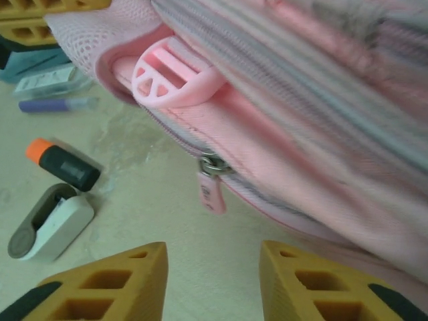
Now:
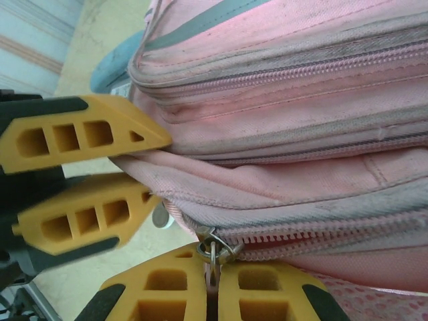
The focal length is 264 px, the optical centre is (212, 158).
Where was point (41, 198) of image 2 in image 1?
out of view
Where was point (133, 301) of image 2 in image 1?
on the gripper
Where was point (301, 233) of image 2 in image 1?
moved
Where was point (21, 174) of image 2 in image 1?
out of view
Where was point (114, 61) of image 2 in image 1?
hidden
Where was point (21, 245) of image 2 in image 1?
out of view
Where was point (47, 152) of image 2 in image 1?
out of view
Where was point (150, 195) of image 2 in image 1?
moved
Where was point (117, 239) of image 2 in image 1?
moved
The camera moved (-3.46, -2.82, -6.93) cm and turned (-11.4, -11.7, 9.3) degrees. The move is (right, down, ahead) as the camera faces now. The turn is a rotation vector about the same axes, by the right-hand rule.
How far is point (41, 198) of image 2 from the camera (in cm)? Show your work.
Match in image 1: out of view, so can't triangulate
Depth by eye ≈ 11.5 cm
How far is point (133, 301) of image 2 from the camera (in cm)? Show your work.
Match in image 1: it moves with the camera, so can't triangulate
Depth by eye ≈ 5.7 cm
